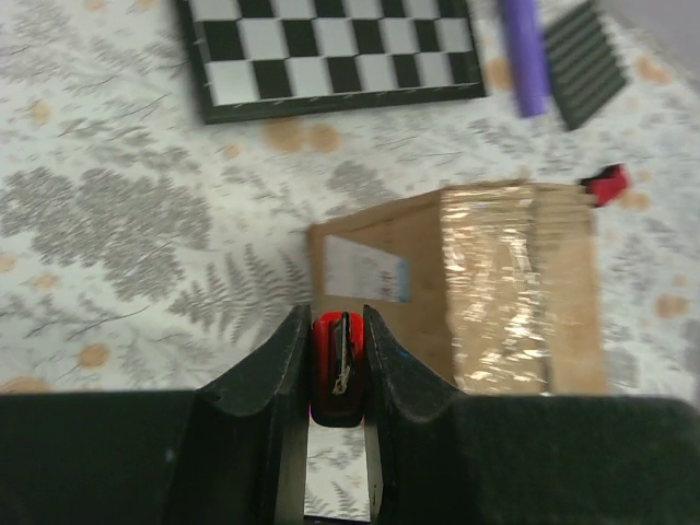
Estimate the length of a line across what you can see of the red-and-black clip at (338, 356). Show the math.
Real size ≈ 3.1 cm
Opposite edges: (337, 427), (340, 313)
Size in pixels = √((340 - 337)² + (427 - 313)²) = 114 px
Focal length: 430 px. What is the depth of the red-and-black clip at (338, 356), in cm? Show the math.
Distance from the camera = focal length × real size / size in pixels = 430 × 3.1 / 114 = 11.7 cm
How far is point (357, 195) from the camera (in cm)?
43.1
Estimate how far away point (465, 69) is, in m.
0.466
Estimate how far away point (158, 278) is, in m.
0.355
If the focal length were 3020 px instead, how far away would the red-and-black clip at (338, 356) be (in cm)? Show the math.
Distance from the camera = focal length × real size / size in pixels = 3020 × 3.1 / 114 = 82.1 cm
